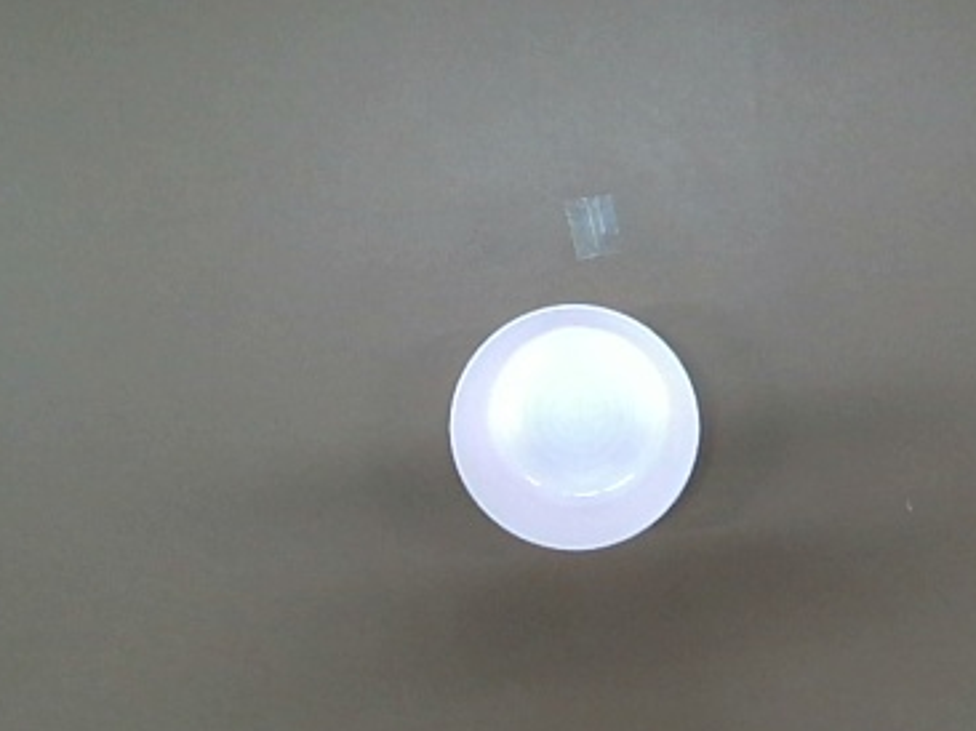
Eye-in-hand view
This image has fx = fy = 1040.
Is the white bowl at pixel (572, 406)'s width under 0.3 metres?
Yes.
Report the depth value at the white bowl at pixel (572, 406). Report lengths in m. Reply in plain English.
0.538 metres, roughly.
